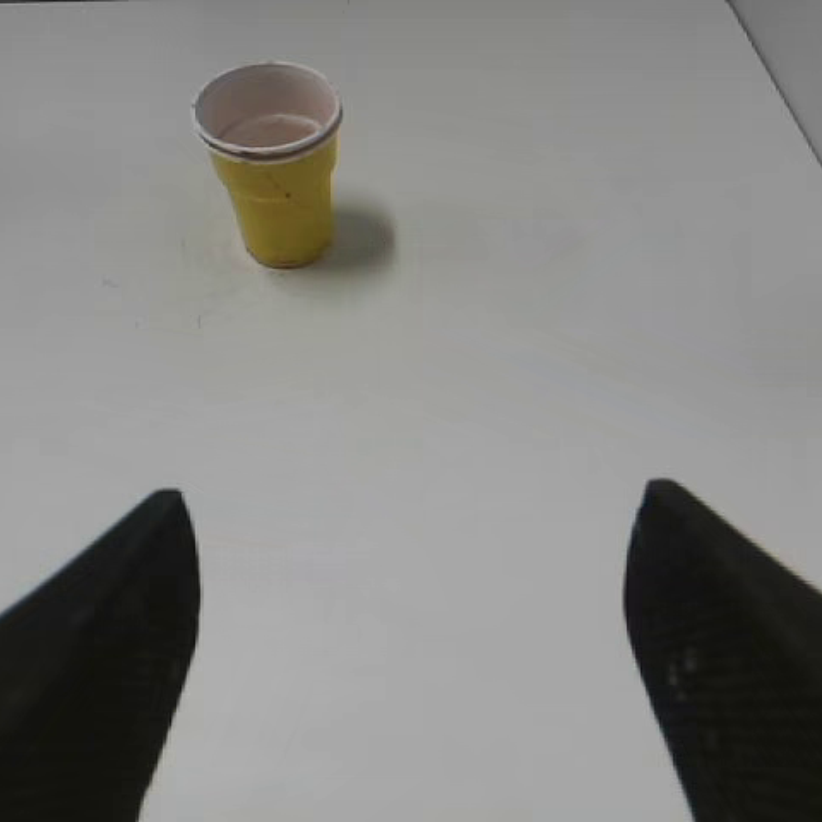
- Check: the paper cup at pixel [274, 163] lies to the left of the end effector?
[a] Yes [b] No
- a
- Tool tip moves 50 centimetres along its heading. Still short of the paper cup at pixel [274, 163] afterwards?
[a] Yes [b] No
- b
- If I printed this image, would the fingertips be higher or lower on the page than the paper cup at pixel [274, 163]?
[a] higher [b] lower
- b
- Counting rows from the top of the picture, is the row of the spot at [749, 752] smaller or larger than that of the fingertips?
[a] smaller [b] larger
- b
